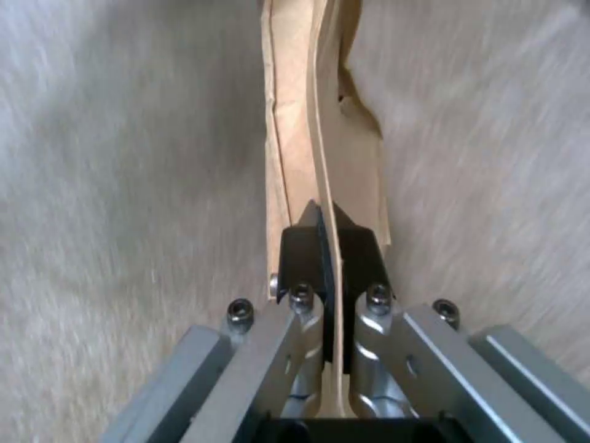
The difference in camera distance, the floor at x=123, y=184 minus the spot at pixel x=370, y=188, is 7.7 cm.
The difference in camera distance, the spot at pixel x=246, y=26 minus the spot at pixel x=90, y=369, is 12.6 cm.
The difference in camera distance, the spot at pixel x=178, y=23 minus the spot at pixel x=321, y=307, is 25.4 cm.
